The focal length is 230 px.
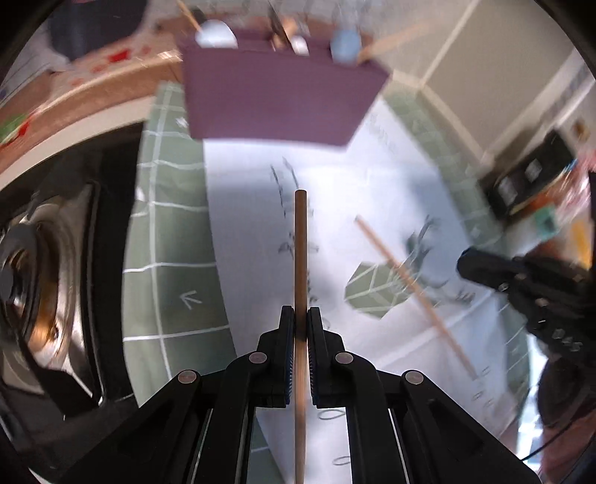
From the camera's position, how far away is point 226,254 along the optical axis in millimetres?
166

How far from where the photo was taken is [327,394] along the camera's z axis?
0.066m

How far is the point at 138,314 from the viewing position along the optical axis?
11.8 cm

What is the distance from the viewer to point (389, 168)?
244 millimetres

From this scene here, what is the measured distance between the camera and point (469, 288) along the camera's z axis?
20.8cm

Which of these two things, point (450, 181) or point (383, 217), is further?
point (450, 181)

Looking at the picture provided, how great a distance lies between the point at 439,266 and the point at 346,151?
0.533ft

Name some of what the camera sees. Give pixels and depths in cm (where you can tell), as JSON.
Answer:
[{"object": "gas stove", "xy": [34, 283]}, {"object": "wooden chopstick", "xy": [300, 253], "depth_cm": 13.3}, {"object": "purple utensil holder", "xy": [276, 100], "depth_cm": 17.1}]

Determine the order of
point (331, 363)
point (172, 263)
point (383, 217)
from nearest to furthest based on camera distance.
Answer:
point (331, 363) → point (172, 263) → point (383, 217)

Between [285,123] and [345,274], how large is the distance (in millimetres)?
152

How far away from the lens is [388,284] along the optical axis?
188 mm

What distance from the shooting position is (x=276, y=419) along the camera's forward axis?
0.407 ft

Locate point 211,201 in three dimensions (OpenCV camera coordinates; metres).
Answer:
(-0.072, -0.041, 0.177)

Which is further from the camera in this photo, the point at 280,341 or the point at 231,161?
the point at 231,161

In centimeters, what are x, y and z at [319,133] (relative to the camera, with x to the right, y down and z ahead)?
(2.1, -12.2, 21.5)

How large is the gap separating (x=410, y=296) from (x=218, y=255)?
167 mm

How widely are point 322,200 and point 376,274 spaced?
8.1cm

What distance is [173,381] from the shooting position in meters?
0.062
